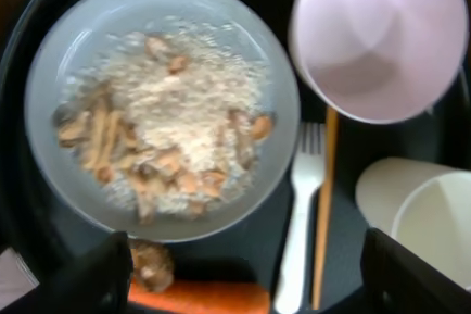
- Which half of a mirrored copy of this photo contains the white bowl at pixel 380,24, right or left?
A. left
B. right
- A.
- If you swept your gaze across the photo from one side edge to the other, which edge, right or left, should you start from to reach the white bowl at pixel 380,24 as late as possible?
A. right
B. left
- B.
